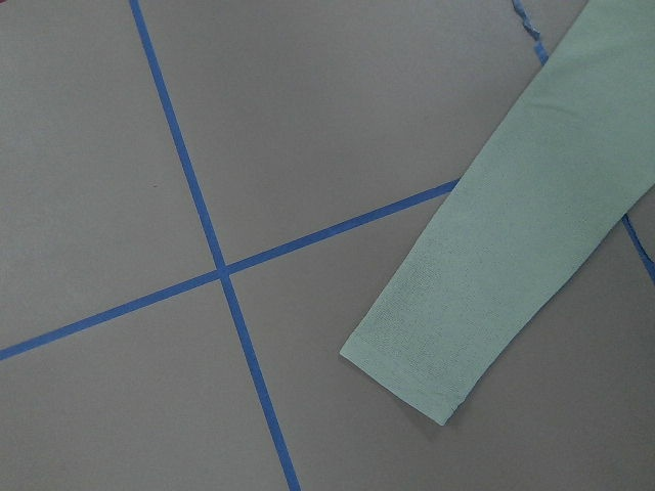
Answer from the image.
The surface at (x=13, y=21) appears at a camera distance of 54.7 cm.
Looking at the surface at (x=415, y=461) and the surface at (x=278, y=68), what sits nearer the lens is the surface at (x=415, y=461).
The surface at (x=534, y=274) appears at a camera distance of 46.9 cm.
A straight line from the surface at (x=278, y=68) to the surface at (x=13, y=21) would be 31.8 cm long.
The straight-line distance between the surface at (x=55, y=475) and the surface at (x=550, y=390) is 48.2 cm.
Going straight from the surface at (x=415, y=461) to the surface at (x=61, y=388) covers 35.2 cm.
Measured from the camera, the surface at (x=55, y=475) is 45.8 cm away.
